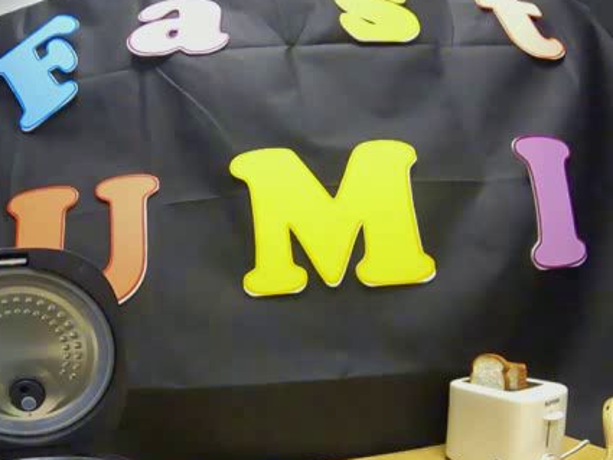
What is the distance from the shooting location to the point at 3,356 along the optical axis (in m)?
0.355

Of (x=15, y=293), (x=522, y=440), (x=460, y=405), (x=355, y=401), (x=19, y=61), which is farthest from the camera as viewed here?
(x=19, y=61)

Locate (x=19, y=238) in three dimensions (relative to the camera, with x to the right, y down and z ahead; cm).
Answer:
(-54.8, -0.4, 76.6)

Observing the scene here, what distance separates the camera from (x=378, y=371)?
73.8cm

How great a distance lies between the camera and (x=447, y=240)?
771 millimetres

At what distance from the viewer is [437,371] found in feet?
2.432

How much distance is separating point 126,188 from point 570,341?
0.897 m

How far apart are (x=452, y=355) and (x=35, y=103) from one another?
3.398ft

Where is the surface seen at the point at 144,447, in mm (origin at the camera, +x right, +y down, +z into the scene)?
(-274, 433, 682)

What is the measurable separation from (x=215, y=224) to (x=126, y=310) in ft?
0.772

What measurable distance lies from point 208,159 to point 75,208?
27.7 centimetres

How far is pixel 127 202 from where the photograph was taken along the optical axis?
0.807 meters

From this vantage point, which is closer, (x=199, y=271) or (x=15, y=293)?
(x=15, y=293)

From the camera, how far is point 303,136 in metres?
0.821

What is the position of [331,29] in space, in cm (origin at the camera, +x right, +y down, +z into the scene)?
(7.9, -47.6, 87.6)

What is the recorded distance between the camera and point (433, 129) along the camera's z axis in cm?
81.7

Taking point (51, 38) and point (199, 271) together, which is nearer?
point (199, 271)

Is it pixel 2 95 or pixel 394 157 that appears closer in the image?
pixel 394 157

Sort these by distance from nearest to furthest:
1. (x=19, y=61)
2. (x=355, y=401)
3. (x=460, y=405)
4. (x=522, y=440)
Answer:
(x=522, y=440), (x=460, y=405), (x=355, y=401), (x=19, y=61)

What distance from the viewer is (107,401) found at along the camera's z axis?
0.394 m

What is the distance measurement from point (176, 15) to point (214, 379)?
898 millimetres

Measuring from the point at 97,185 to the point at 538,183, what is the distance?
2.697ft

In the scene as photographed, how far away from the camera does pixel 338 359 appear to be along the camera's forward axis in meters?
0.741
